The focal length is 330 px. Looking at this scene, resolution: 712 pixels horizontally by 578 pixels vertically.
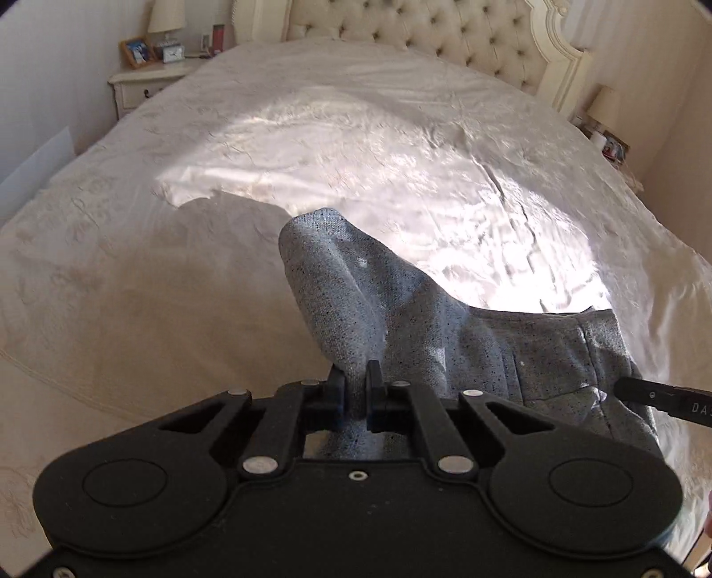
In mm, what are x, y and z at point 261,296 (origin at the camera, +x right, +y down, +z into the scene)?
(-101, 6, 332)

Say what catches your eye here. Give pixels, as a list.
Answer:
- pants (445, 337)

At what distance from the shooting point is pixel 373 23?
4.196ft

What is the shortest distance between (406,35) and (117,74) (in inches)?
59.52

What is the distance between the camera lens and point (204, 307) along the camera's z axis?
309mm

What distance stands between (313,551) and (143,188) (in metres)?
0.54

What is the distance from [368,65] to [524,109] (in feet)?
2.34

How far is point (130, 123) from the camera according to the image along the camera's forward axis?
1.882 feet

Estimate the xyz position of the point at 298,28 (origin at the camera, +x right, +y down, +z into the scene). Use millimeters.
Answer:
(-315, -1352, 1291)

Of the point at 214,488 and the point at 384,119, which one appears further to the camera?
the point at 384,119

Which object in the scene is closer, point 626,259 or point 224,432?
point 224,432

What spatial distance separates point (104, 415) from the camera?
0.22 m

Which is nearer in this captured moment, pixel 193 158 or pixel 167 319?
pixel 167 319

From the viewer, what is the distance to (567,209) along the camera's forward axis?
68.9 centimetres

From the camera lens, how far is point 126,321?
280mm

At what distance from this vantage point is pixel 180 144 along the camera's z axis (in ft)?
1.70

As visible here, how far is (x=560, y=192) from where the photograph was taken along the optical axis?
751 millimetres

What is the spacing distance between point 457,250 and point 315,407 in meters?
0.42
